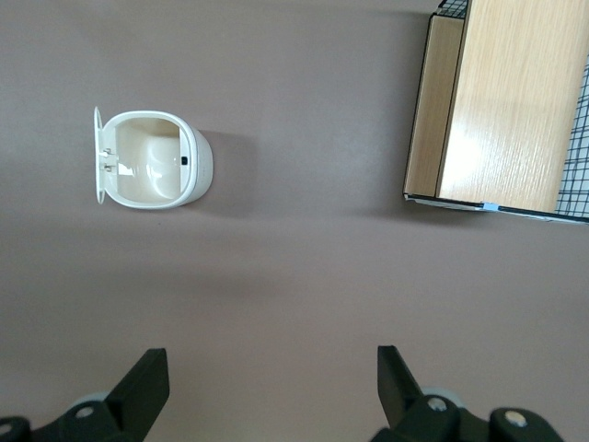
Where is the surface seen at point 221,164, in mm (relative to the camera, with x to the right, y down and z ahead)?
(-130, -96, 595)

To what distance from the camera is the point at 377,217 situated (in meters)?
0.61

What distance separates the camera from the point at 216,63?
573 millimetres

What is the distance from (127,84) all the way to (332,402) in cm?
66.2

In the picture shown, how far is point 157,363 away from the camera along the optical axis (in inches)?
5.10

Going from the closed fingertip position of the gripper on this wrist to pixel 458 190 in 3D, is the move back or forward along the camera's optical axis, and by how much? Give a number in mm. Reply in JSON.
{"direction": "forward", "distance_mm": 284}

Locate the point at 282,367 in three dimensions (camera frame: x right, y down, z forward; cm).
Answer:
(-3.0, 26.6, 64.3)

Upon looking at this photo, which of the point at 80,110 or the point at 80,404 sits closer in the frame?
the point at 80,404

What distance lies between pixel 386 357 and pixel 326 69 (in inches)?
21.18

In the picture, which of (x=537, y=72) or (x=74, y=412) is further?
(x=537, y=72)

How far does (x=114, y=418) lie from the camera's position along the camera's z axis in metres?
0.10

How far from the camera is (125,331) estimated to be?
633 millimetres

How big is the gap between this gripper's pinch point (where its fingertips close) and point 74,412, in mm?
79

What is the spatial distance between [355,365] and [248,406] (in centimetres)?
21.2

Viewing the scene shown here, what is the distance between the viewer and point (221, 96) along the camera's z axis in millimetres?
580

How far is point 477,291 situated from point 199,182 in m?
0.51

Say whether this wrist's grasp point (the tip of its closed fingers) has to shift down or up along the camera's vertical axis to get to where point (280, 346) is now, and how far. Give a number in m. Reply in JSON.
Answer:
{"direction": "down", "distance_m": 0.172}

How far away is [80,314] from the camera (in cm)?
62.8

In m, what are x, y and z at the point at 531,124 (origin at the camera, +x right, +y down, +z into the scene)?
(0.287, -0.119, 0.433)

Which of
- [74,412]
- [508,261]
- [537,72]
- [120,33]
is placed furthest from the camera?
[508,261]

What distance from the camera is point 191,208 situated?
605 millimetres

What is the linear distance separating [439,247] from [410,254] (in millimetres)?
51

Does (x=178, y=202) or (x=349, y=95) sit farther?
(x=349, y=95)

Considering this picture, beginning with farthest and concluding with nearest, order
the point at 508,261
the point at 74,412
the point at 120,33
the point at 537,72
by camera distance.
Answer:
the point at 508,261 > the point at 120,33 > the point at 537,72 > the point at 74,412

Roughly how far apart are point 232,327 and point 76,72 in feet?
1.64

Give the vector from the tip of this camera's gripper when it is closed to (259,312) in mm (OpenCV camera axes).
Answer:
(-59, 108, 474)

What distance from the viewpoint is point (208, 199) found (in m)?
0.60
